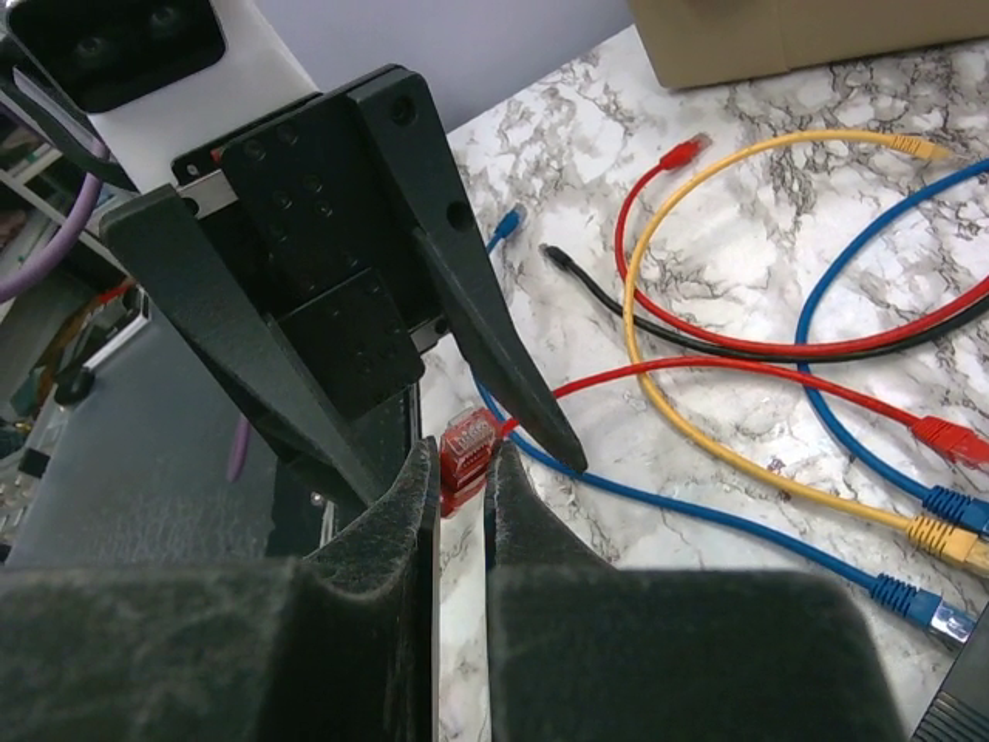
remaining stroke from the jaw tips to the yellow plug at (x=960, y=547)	18 mm
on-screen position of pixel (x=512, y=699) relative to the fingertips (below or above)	below
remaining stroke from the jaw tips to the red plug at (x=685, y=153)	339 mm
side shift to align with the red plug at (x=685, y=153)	148 mm to the right
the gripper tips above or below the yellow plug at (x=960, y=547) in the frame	above
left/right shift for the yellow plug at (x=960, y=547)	188 mm to the right
